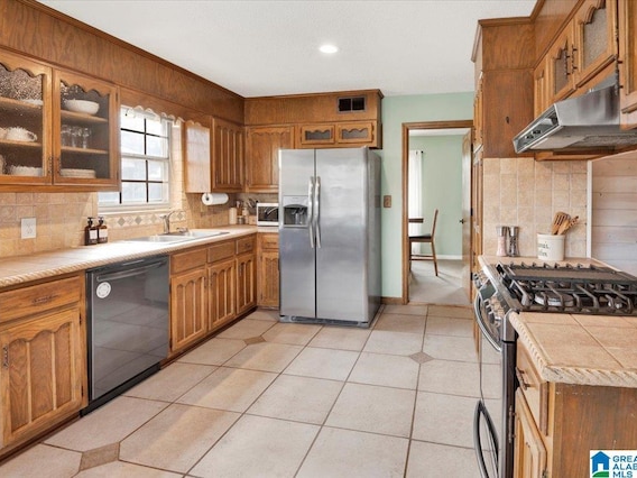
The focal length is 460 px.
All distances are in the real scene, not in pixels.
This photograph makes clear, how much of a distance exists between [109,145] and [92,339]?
132 centimetres

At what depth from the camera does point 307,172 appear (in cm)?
435

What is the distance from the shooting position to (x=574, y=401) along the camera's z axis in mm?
1119

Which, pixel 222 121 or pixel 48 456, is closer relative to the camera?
pixel 48 456

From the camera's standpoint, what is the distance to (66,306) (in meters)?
2.37

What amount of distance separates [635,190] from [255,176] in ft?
11.9

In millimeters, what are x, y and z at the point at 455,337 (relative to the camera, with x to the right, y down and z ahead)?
(1186, 849, 4036)

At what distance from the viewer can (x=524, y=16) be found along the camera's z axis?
293cm

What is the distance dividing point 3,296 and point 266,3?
2066mm

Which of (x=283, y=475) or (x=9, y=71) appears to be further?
(x=9, y=71)

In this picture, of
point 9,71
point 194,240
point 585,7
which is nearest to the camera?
point 585,7

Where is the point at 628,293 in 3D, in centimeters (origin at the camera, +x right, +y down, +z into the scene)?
(116, 20, 176)

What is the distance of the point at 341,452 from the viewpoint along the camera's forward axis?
2226 millimetres

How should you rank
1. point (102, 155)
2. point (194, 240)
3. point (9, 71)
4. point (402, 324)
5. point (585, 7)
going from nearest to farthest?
point (585, 7) < point (9, 71) < point (102, 155) < point (194, 240) < point (402, 324)

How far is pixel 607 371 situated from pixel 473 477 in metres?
1.19

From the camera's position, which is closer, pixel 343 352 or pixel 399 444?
pixel 399 444

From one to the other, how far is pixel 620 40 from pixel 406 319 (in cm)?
341

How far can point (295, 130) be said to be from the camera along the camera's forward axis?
5068 millimetres

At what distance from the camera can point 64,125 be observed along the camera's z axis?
2.76m

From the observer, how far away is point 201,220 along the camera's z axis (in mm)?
4820

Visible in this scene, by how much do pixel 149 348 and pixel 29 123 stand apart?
5.07ft

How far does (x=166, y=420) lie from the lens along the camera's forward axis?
251 cm

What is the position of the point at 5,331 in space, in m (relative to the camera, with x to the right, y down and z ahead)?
(-1.42, 0.42, 2.04)
